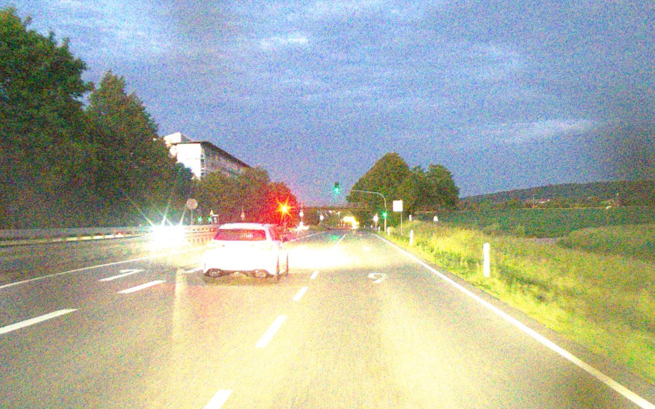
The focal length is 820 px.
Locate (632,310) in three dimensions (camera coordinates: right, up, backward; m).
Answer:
(5.71, -1.90, -15.09)

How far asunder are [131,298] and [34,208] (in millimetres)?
41463

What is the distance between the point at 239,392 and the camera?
741 cm

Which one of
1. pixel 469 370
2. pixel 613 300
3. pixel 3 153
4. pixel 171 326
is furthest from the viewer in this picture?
pixel 3 153

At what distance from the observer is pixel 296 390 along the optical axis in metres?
7.52

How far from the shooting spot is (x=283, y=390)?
751cm

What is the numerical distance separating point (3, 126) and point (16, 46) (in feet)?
19.2

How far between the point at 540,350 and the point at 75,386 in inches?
209

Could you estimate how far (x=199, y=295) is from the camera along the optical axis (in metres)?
16.9

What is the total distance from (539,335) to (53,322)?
23.3 ft

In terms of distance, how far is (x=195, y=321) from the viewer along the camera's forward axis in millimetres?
12617

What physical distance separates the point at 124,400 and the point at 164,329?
465cm

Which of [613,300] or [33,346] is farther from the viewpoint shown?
[613,300]

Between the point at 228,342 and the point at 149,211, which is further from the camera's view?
the point at 149,211

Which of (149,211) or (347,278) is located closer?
(347,278)

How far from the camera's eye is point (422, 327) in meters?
11.9

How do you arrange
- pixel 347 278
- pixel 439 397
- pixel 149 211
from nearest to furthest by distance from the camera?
pixel 439 397 → pixel 347 278 → pixel 149 211

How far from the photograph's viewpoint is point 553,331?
11505 mm

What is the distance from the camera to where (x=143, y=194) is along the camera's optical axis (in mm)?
74571

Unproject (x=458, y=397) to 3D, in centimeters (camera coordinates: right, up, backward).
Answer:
(115, -162, -717)

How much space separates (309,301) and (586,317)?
17.5ft

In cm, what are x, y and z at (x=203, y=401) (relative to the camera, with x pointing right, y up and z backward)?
(-105, -160, -707)

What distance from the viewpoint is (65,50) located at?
52.9 metres
